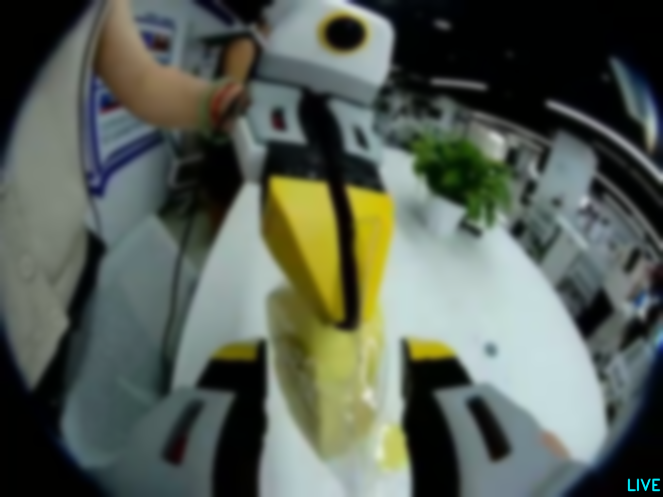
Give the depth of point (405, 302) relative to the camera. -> 43.6 centimetres
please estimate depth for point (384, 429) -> 22.9 centimetres
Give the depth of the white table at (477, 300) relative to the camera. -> 46.3 centimetres
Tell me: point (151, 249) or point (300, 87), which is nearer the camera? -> point (300, 87)
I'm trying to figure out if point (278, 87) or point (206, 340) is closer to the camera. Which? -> point (278, 87)
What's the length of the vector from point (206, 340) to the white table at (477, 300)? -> 60.6 centimetres
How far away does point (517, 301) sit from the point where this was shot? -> 47.4 centimetres
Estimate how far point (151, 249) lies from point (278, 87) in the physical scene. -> 34.8 centimetres
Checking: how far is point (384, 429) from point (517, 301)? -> 55.3 centimetres
